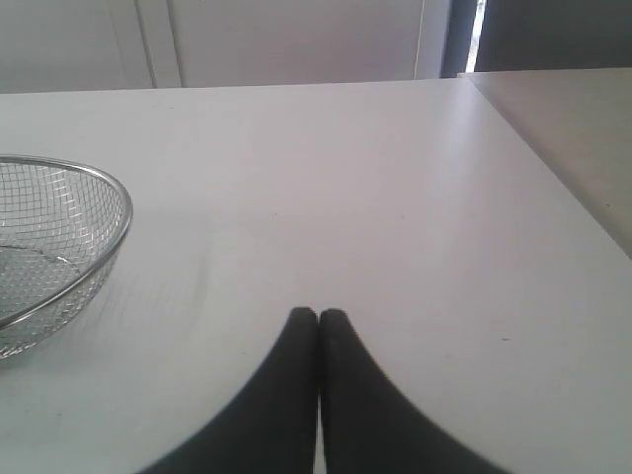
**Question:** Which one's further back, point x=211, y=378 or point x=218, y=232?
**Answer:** Point x=218, y=232.

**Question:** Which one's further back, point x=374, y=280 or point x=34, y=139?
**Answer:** Point x=34, y=139.

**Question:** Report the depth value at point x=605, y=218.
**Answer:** 43.9 centimeters.

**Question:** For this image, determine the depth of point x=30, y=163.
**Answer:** 39.9 centimeters.

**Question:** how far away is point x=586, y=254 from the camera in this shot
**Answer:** 39.0 centimeters.

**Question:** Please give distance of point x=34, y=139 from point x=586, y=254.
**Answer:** 59.1 centimeters.

